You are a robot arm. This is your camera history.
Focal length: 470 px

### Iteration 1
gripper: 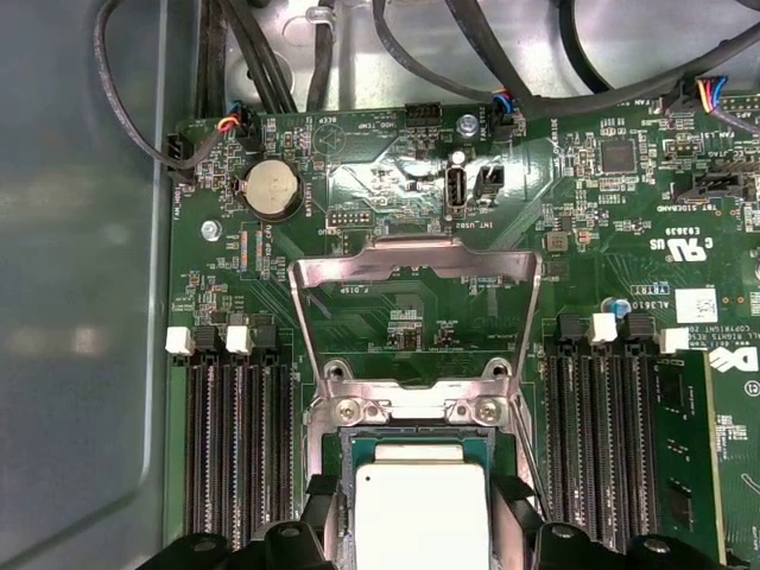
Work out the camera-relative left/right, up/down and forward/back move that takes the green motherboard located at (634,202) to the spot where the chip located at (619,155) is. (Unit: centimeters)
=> left 0.4 centimetres, up 1.7 centimetres, forward 0.2 centimetres

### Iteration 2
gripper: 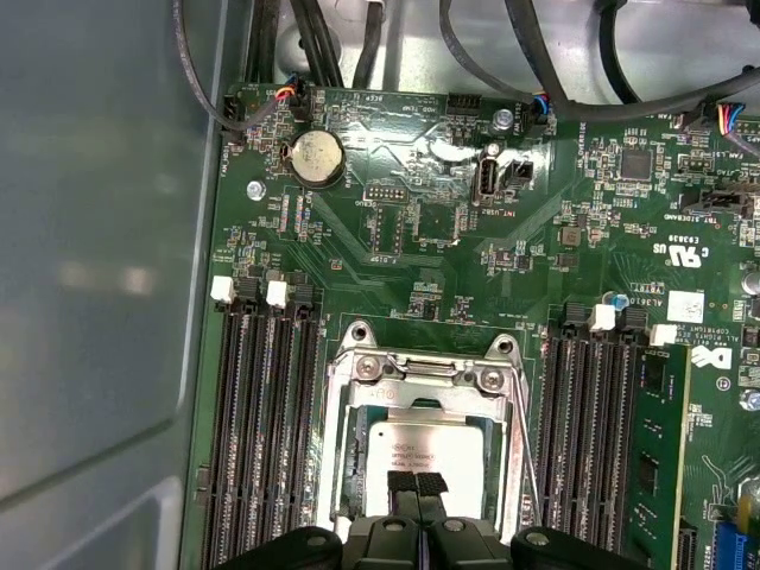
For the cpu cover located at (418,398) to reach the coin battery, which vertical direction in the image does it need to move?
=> up
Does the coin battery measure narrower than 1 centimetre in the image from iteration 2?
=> no
